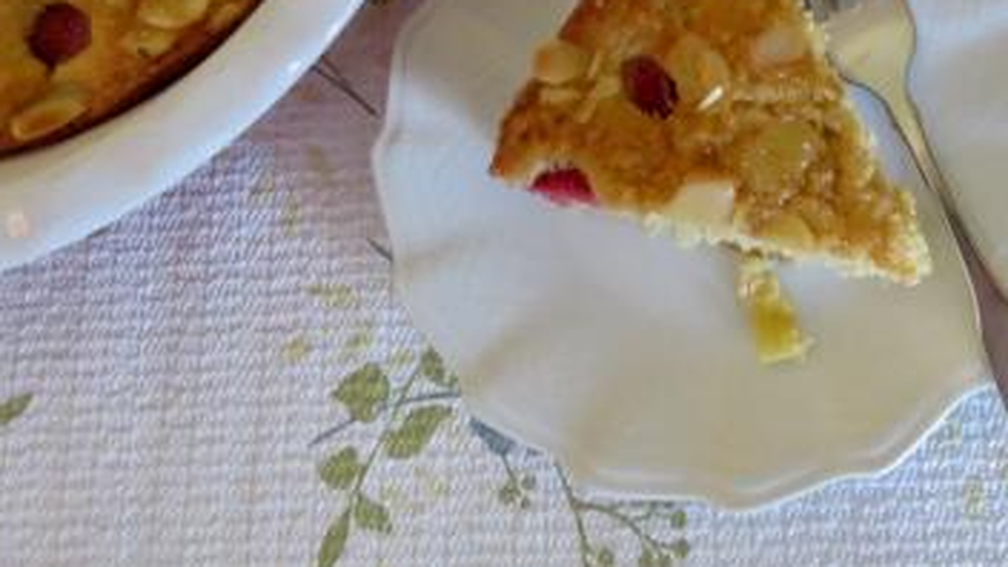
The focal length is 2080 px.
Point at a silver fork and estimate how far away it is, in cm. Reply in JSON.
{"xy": [883, 75], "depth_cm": 53.2}
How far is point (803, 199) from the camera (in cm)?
51.3
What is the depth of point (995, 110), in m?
0.526
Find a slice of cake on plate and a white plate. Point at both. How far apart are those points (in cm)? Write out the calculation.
Slice of cake on plate: pixel (711, 110), depth ≈ 51.7 cm
White plate: pixel (654, 302), depth ≈ 51.8 cm
Offset in the image plane ≈ 5.0 cm
Depth offset = 51.8 - 51.7 = 0.1 cm
Straight-line distance = √(offset in the image plane² + depth offset²) = √(5.0² + 0.1²) = 5.0 cm
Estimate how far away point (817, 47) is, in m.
0.528
